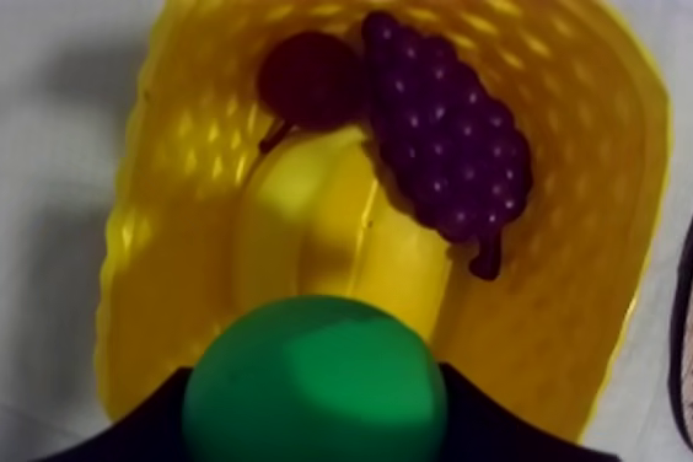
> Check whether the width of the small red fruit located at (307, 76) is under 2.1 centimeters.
No.
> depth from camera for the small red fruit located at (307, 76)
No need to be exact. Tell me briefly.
It's roughly 21 centimeters from the lens.
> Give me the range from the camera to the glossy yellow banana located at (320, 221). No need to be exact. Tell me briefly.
The depth is 23 centimeters.
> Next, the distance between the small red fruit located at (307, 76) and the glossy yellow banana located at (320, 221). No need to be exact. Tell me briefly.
Close to 7 centimeters.
